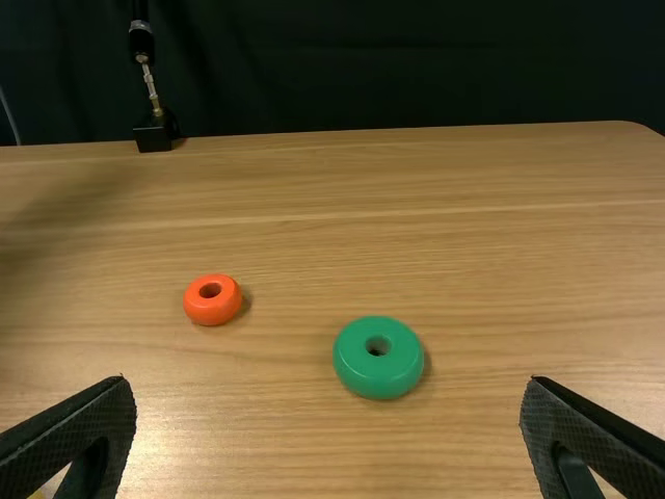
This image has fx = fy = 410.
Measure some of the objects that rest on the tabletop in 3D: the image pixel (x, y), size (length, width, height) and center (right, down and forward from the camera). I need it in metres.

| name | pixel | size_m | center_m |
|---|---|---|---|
| green ring | [375, 358] | [0.055, 0.053, 0.021] | [0.030, 0.072, 0.260] |
| orange ring | [214, 299] | [0.040, 0.035, 0.021] | [-0.089, 0.042, 0.304] |

